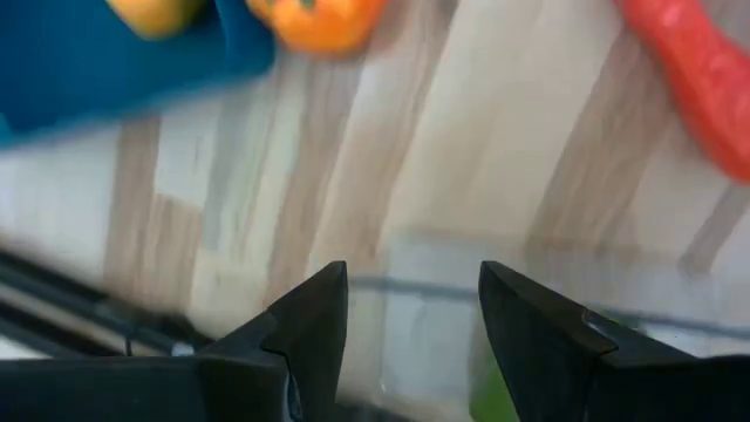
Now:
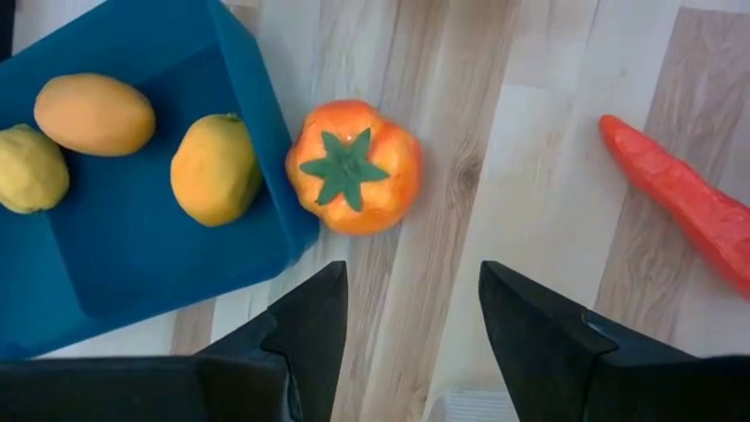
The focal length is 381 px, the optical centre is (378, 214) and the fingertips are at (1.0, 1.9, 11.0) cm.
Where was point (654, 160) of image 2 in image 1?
out of view
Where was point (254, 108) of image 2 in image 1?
out of view
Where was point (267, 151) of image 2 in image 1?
out of view
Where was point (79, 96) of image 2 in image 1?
out of view
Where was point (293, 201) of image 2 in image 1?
[239, 0]
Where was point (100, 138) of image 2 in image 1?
out of view
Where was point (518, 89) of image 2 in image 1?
out of view
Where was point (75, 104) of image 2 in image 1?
out of view
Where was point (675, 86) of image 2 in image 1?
out of view
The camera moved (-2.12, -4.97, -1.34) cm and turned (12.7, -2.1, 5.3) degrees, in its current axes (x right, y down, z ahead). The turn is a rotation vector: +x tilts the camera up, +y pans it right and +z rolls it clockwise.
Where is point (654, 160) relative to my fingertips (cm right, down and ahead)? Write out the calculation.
In image 1: out of view, so can't triangulate
Depth ≈ 20.9 cm
Right of the camera ≈ 15.3 cm
Down from the camera ≈ -3.0 cm
From the fingertips = (right, down, depth) − fingertips = (15.3, -3.0, 20.9) − (1.0, 1.9, 11.0) = (14.3, -4.9, 9.9) cm
Would closing now pinch that exact spot? no
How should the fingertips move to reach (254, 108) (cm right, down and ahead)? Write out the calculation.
In image 1: out of view, so can't triangulate
Depth ≈ 22.4 cm
Right of the camera = (x − centre x) × depth ÷ focal length = (254 − 378) × 22.4 ÷ 381 = -7.3 cm
Down from the camera = (y − centre y) × depth ÷ focal length = (108 − 214) × 22.4 ÷ 381 = -6.2 cm
From the fingertips = (right, down, depth) − fingertips = (-7.3, -6.2, 22.4) − (1.0, 1.9, 11.0) = (-8.3, -8.1, 11.4) cm
Would closing now pinch that exact spot? no
